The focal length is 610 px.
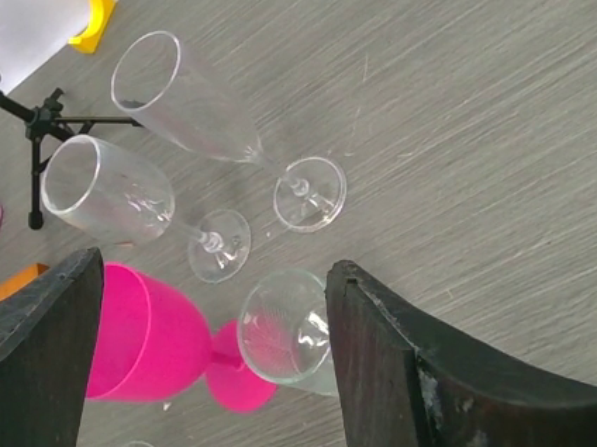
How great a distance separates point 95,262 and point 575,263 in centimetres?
35.0

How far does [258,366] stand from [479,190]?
207 mm

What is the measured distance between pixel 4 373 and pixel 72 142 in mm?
357

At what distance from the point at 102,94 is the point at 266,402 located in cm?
42.7

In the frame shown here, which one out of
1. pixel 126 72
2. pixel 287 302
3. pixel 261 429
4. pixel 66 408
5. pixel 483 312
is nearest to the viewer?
pixel 66 408

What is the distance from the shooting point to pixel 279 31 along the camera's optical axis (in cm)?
59.4

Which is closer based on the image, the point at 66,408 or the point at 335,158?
the point at 66,408

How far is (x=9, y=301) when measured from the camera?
4.11 inches

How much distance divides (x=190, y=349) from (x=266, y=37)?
34.4cm

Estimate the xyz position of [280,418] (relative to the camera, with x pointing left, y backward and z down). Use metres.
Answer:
(0.015, -0.469, 0.148)

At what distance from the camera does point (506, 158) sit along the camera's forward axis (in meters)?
0.449

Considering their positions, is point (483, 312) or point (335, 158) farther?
point (335, 158)

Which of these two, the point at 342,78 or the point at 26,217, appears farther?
the point at 26,217

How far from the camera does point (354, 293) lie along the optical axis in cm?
12.0

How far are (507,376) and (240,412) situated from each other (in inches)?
17.03

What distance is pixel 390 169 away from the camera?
48.9 cm

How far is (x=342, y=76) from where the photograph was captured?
539 mm

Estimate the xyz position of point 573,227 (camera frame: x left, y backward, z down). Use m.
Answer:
(-0.175, -0.415, 0.002)

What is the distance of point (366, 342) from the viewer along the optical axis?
110mm

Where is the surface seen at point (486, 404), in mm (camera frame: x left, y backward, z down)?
(-18, -64, 18)

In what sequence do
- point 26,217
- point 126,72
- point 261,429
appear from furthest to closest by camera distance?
point 26,217, point 261,429, point 126,72

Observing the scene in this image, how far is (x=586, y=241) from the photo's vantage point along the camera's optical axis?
16.09 inches

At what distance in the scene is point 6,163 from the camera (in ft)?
2.494
